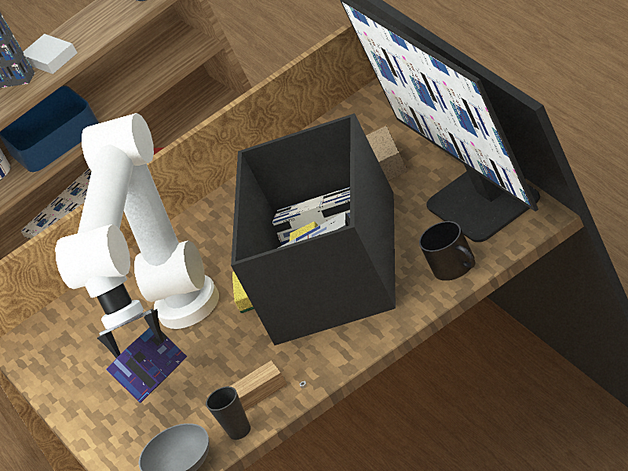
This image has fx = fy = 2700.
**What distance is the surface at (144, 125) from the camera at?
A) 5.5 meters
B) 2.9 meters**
A) 5.5 meters

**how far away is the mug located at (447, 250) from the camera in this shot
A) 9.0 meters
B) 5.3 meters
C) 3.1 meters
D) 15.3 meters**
B) 5.3 meters

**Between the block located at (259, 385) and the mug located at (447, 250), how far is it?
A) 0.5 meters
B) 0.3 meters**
A) 0.5 meters

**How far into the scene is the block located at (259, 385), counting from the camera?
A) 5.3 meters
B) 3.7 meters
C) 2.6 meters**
A) 5.3 meters

